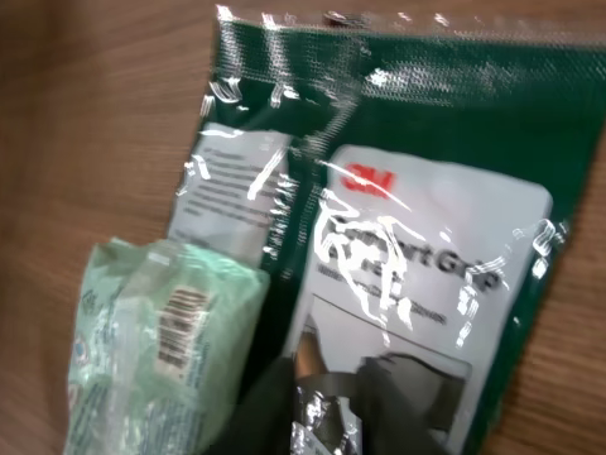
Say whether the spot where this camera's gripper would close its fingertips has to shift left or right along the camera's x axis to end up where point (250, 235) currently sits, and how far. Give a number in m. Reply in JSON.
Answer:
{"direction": "left", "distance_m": 0.023}

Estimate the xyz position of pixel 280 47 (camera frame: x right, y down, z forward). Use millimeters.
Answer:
(-8, -70, 160)

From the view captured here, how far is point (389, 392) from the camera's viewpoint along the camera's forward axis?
0.07 metres

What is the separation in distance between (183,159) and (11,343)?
17.0cm

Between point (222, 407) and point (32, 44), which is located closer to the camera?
point (222, 407)

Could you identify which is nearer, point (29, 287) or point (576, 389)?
point (576, 389)

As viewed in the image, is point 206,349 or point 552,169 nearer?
point 552,169

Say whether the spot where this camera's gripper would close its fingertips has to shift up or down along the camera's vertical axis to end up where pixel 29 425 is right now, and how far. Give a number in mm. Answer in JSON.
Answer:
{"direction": "down", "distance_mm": 73}

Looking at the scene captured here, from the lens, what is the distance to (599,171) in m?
0.10

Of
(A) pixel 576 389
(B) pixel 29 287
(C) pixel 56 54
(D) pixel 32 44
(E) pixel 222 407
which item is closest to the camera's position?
(A) pixel 576 389

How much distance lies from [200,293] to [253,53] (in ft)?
0.32

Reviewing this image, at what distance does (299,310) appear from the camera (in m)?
0.13

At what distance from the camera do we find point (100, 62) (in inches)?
9.47

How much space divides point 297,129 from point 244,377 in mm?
85

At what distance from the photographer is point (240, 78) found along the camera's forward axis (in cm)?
16.7

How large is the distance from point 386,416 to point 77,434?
0.434 ft

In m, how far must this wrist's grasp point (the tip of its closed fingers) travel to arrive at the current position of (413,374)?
0.03

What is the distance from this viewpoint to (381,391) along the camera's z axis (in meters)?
0.07

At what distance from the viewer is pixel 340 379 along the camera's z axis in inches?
4.55

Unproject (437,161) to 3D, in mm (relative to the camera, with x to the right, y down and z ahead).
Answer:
(38, -19, 113)

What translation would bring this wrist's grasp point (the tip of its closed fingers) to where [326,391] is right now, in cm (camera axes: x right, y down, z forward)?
(0.1, 1.2, 2.3)

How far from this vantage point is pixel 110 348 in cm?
14.4

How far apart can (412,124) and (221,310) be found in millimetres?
81

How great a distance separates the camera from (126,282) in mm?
148

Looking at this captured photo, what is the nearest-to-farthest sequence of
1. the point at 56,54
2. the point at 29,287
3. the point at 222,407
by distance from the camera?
1. the point at 222,407
2. the point at 29,287
3. the point at 56,54

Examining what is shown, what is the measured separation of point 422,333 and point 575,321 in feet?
0.12

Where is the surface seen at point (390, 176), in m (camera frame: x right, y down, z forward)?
(0.026, -0.015, 0.119)
